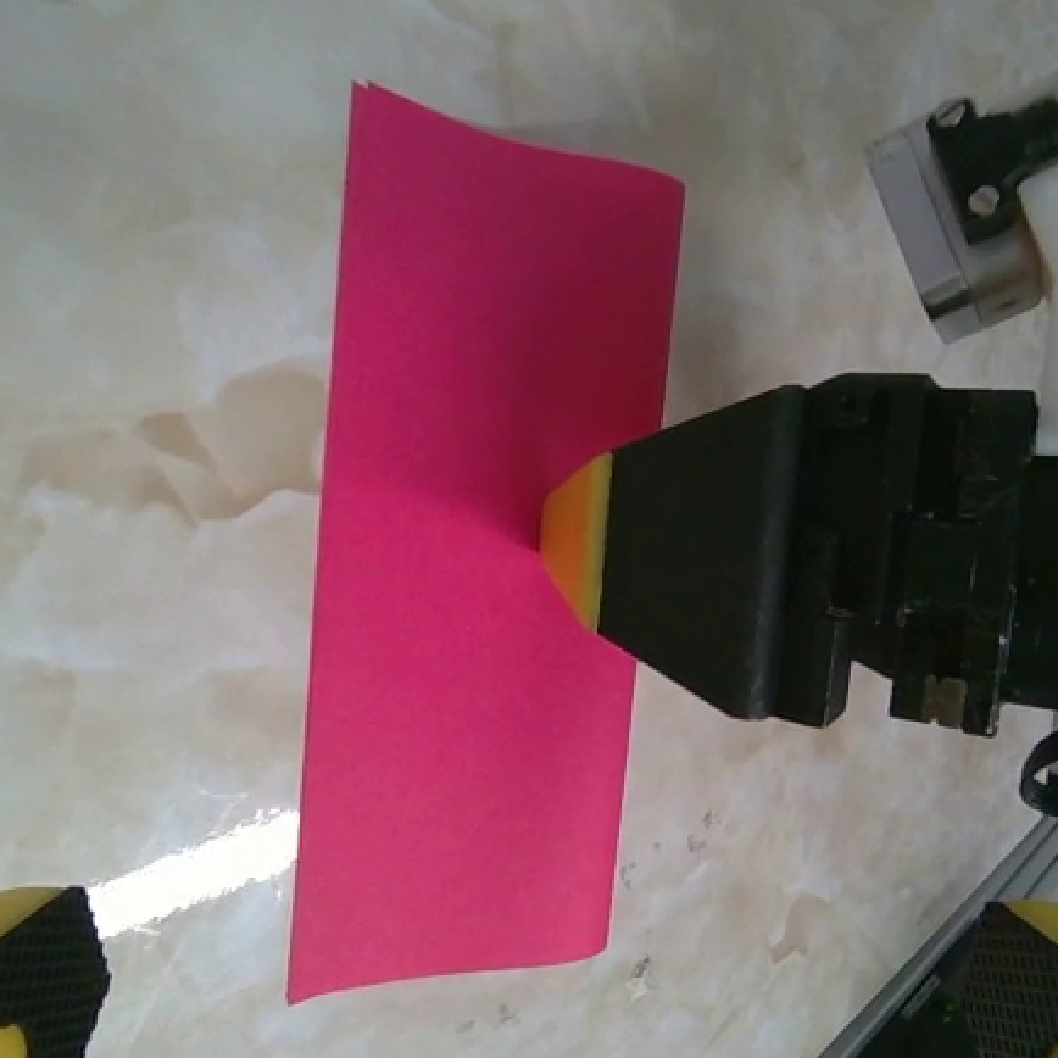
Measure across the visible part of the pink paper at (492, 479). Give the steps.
True span ≈ 20.0 cm
Endpoints: (454, 971), (518, 145)
Span in pixels = √((518 - 454)² + (971 - 145)²) = 828 px
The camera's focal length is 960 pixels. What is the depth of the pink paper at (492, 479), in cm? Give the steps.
Depth = focal length · true span / span in pixels = 960 · 20.0 / 828 = 23.2 cm
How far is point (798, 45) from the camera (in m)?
0.302
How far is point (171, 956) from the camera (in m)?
0.183
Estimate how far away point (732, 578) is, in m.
0.174
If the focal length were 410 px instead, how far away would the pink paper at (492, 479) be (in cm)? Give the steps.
Depth = focal length · true span / span in pixels = 410 · 20.0 / 828 = 9.9 cm
